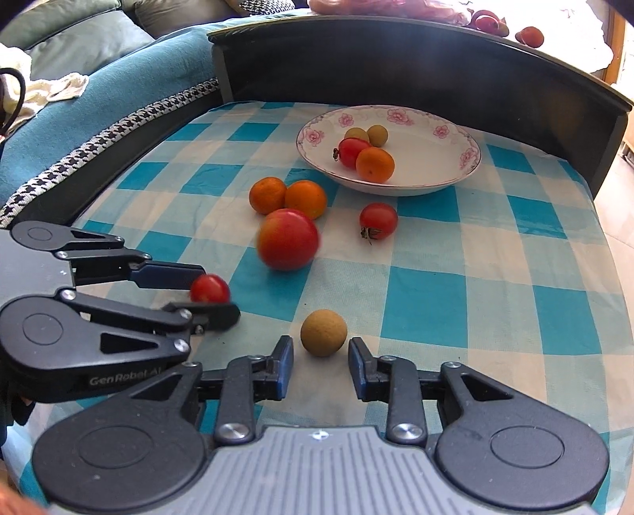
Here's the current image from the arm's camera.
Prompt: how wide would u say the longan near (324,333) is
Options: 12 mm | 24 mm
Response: 24 mm

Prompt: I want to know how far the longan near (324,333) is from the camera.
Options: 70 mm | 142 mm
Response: 142 mm

